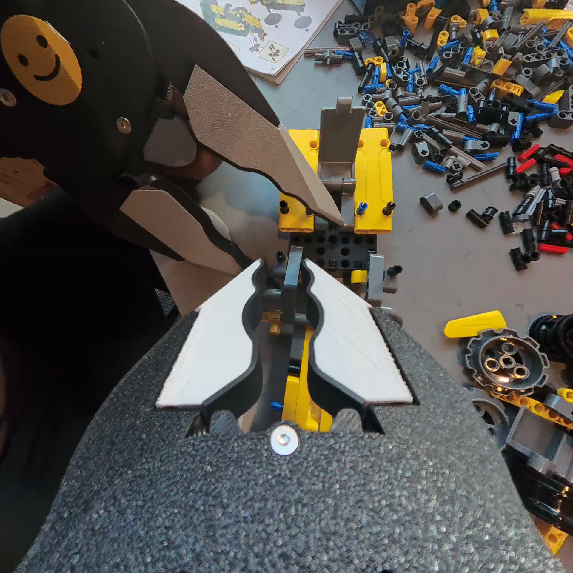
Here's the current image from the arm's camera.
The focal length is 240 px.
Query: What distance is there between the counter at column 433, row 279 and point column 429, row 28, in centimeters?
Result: Roughly 22.6 centimeters.
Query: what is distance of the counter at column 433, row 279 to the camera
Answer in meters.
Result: Roughly 0.172 meters.
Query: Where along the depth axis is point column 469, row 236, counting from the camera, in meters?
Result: Roughly 0.176 meters.
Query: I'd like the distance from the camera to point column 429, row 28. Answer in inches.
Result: Roughly 8.3 inches.
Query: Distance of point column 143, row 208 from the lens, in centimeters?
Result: Roughly 12.5 centimeters.
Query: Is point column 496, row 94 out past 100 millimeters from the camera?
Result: Yep.
